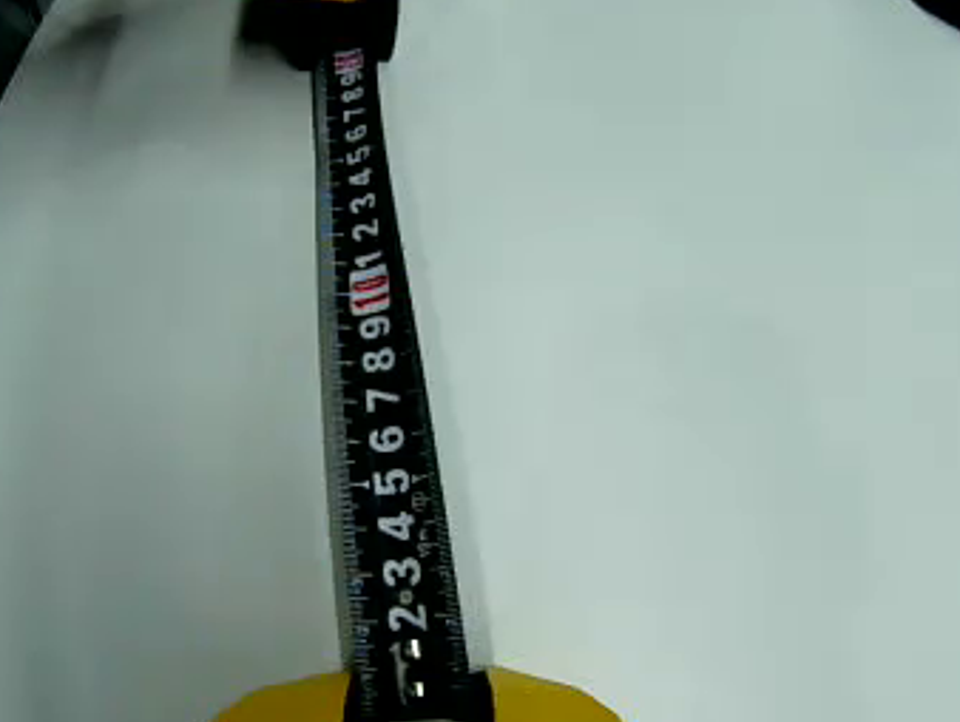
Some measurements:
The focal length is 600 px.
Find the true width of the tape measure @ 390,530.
23 millimetres
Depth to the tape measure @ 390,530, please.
118 millimetres
